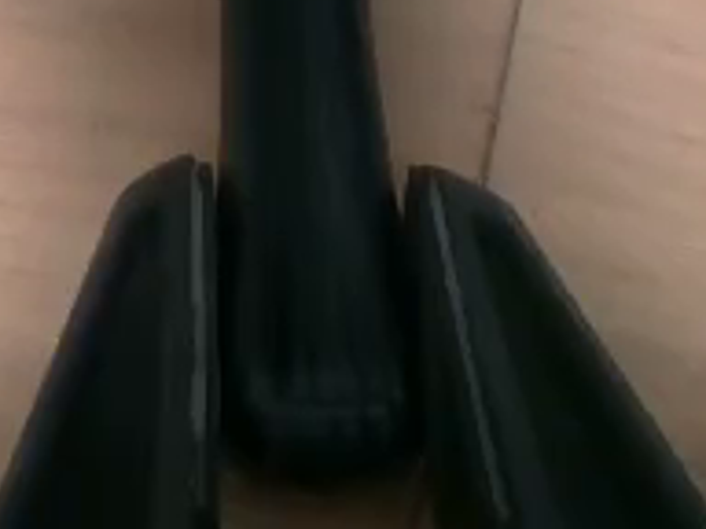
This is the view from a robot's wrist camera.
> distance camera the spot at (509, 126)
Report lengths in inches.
5.9 in
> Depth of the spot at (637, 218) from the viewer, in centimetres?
14.6 cm
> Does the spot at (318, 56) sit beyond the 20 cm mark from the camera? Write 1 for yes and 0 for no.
0
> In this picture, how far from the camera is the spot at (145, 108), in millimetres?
146 mm
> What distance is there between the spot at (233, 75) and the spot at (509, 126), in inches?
1.4 in
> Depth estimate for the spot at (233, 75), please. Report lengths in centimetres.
13.2 cm
